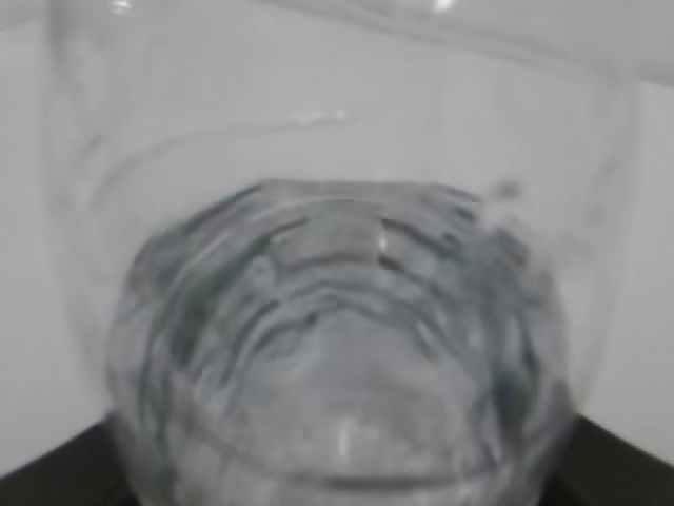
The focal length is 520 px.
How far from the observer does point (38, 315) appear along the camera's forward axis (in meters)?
0.193

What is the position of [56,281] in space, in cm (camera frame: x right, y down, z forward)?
(-11.3, 1.9, 20.8)

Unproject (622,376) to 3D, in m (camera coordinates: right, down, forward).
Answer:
(0.097, 0.049, 0.177)

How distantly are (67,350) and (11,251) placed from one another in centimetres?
6.2

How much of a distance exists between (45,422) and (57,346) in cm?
3.0

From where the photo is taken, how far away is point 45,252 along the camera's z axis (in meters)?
0.219

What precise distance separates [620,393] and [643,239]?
8.9 centimetres

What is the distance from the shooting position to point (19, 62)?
1.082 ft

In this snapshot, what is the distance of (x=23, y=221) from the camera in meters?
0.231

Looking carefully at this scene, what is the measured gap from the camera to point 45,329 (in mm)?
189

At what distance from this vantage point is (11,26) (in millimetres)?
365

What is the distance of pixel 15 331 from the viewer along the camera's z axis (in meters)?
0.186

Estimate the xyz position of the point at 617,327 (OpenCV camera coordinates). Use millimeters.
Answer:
(104, 35, 194)

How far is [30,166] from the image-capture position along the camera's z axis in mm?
262

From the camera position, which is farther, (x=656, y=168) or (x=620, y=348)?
(x=656, y=168)

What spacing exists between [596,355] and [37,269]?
0.217 m

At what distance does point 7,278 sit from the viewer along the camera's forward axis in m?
0.204

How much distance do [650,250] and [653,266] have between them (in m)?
0.011

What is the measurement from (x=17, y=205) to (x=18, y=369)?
9.7 cm
